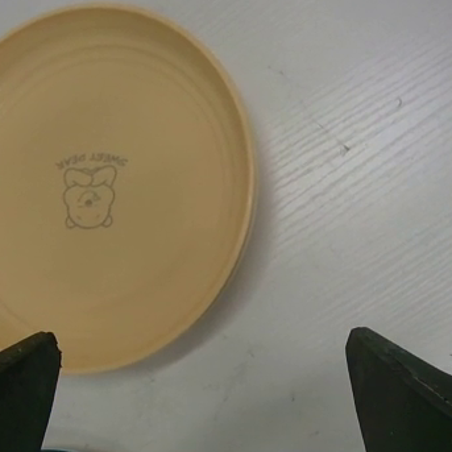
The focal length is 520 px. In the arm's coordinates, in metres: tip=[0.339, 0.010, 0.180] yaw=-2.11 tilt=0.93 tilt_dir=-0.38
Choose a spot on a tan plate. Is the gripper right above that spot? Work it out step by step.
Tan plate: at (90, 177)
Going straight down, the gripper lands at: (268, 317)
Gap right in the image ≈ -0.096 m
Gap up in the image ≈ 0.081 m
Image right, in the arm's axes = (cos(yaw), sin(yaw)) = (cos(-2.11), sin(-2.11)) = (-0.513, -0.858)
Image up, in the arm's axes = (-sin(yaw), cos(yaw)) = (0.858, -0.513)
Move = gap right × image right + gap up × image up = -0.096 × (-0.513, -0.858) + 0.081 × (0.858, -0.513) = (0.119, 0.041) m
Target = tip + move = (0.339, 0.010) + (0.119, 0.041) = (0.458, 0.051) m
Distance to move = √(0.119² + 0.041²) = 0.126 m
Lined up (within 0.02 m)? 0.126 ≥ 0.02, so no
